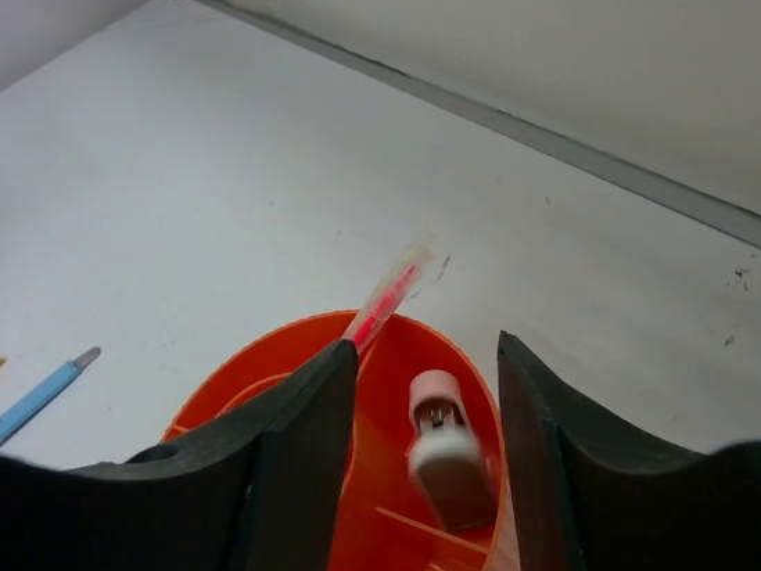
<question>how much further forward from the fingertips to the blue pen</question>
<answer>121 millimeters</answer>
<question>Quick one: lateral offset from the jaws to the blue pen?</question>
<answer>left: 273 millimeters</answer>
